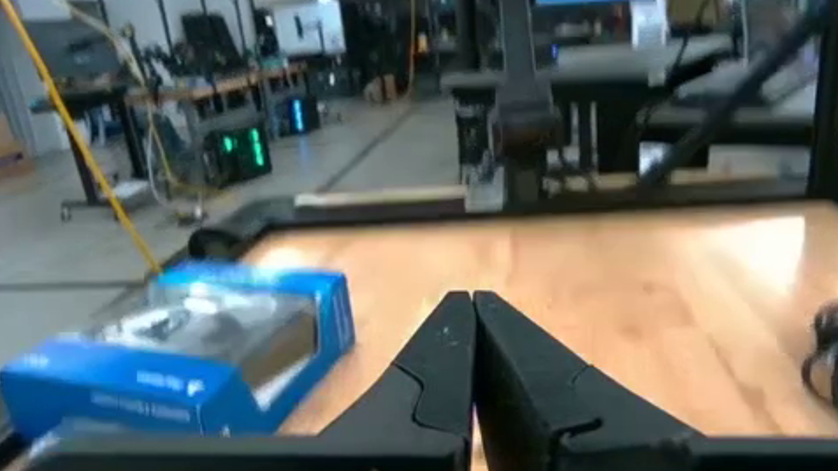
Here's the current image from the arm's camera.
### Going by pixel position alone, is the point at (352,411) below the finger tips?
yes

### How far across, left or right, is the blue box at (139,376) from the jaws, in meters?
left: 0.181 m

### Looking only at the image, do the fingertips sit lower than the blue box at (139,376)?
no

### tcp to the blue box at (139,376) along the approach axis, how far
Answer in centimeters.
19.9 cm

